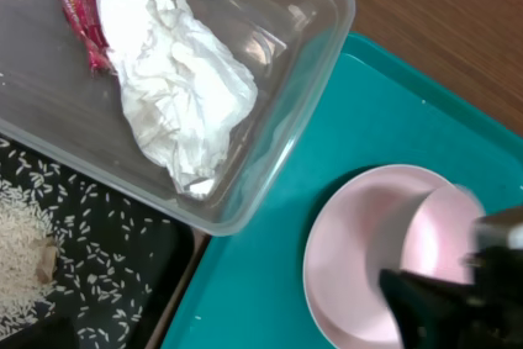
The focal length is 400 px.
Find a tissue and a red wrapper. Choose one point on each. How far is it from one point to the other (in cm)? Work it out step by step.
Tissue: at (188, 86), depth: about 30.0 cm
Red wrapper: at (86, 15), depth: about 27.6 cm
Offset across the image: about 7.9 cm
Depth offset = 30.0 - 27.6 = 2.4 cm
Straight-line distance = sqrt(offset across the image^2 + depth offset^2) = sqrt(7.9^2 + 2.4^2) = 8.3 cm
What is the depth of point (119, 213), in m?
0.327
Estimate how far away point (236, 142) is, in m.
0.341
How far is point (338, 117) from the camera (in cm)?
37.1
